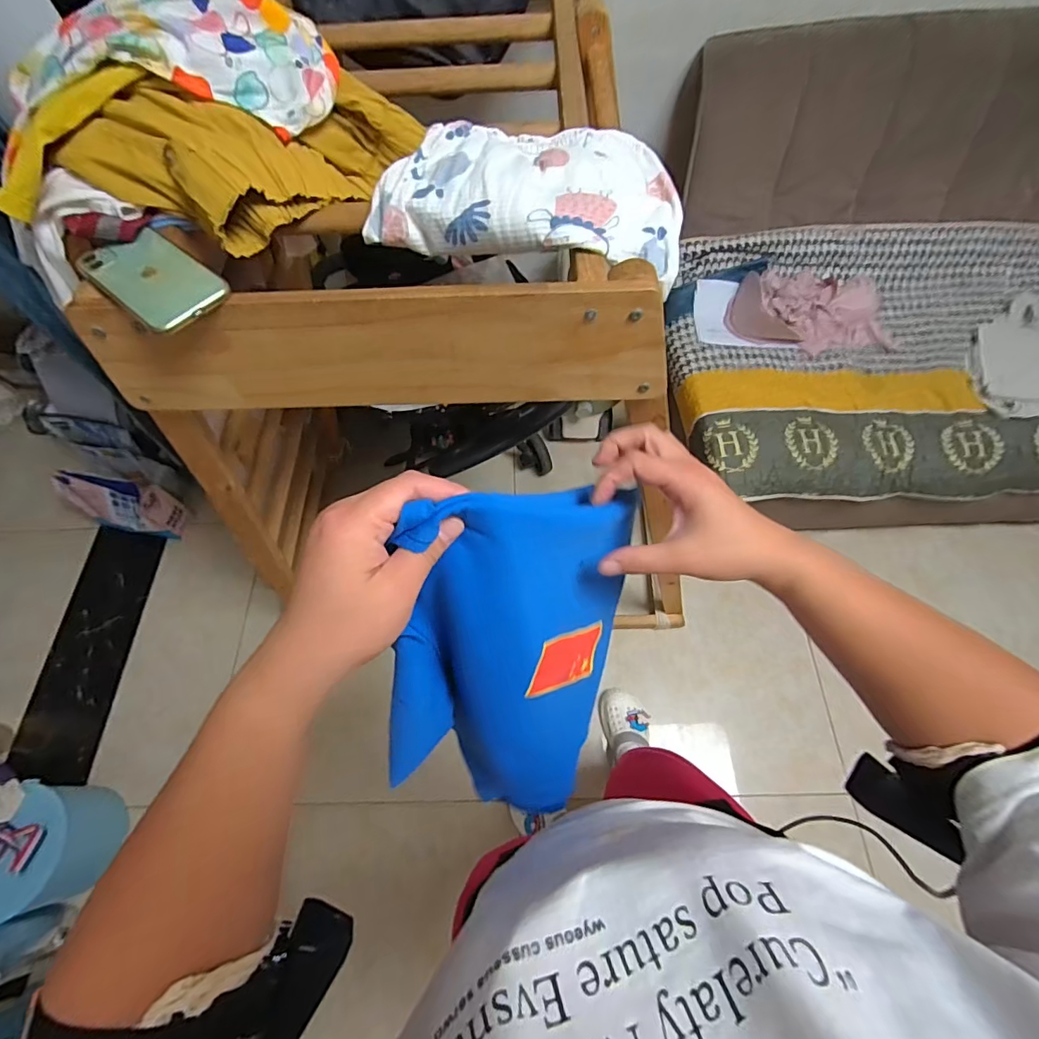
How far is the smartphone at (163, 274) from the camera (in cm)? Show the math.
Opposite edges: (77, 261), (229, 294)
Actual size across the view: about 14.3 cm
Size in the image = sqrt((229 - 77)^2 + (294 - 261)^2) = 156 px
Focal length: about 500 px
Distance from the camera = focal length * actual size / size in the image = 500 * 14.3 / 156 = 45.8 cm
